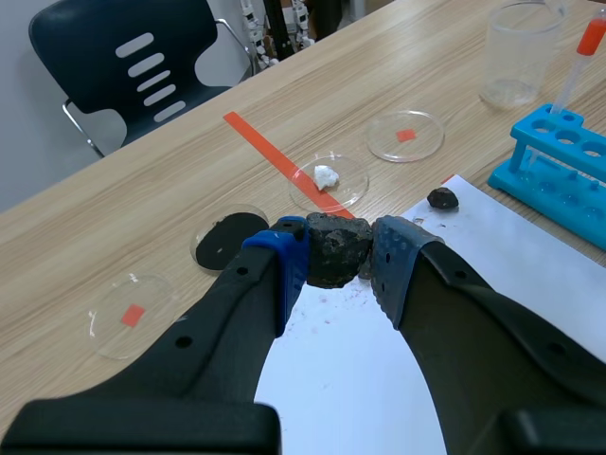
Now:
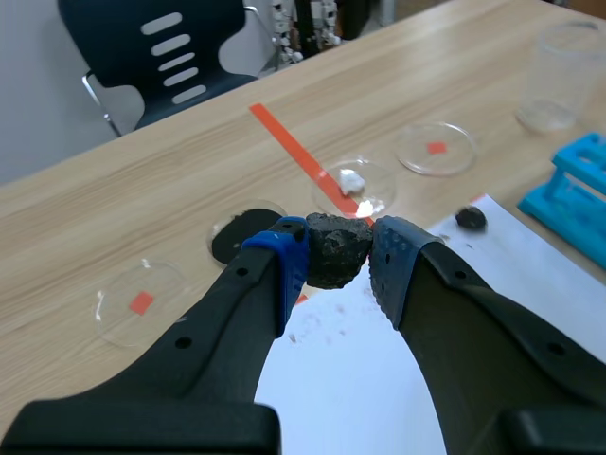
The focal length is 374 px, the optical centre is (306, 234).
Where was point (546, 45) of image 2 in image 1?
[498, 24]
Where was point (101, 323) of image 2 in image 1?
[95, 339]
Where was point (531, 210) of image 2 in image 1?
[500, 185]
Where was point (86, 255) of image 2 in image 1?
[76, 276]
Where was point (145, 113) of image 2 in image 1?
[127, 134]
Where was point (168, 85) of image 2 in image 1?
[148, 105]
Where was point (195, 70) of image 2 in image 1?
[173, 87]
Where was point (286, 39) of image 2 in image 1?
[261, 47]
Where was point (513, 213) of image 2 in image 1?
[483, 190]
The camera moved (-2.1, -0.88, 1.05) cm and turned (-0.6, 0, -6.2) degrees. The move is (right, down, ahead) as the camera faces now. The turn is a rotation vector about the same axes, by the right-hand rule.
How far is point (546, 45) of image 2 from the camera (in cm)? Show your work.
In image 1: (498, 24)
Lens distortion: small
With the camera's turn undone = (498, 24) rotated by (0.6, 0, 6.2) degrees = (521, 41)
Shift in x = 521 - 546 = -25 px
Pixels from centre = 521 - 306 = 215 px
Depth = (focal length * move right - pixels from centre * move ahead) / shift = (374 * (-2.1) - 215 * 1.05) / (-25) = (-785.4 - 225.75) / (-25) = -1011.15 / (-25) = 40.4 cm
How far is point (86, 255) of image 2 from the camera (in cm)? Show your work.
In image 1: (76, 276)
Lens distortion: small
With the camera's turn undone = (76, 276) rotated by (0.6, 0, 6.2) degrees = (73, 247)
Shift in x = 73 - 86 = -13 px
Pixels from centre = 73 - 306 = -233 px
Depth = (focal length * move right - pixels from centre * move ahead) / shift = (374 * (-2.1) - (-233) * 1.05) / (-13) = (-785.4 - (-244.65)) / (-13) = -540.75 / (-13) = 41.6 cm
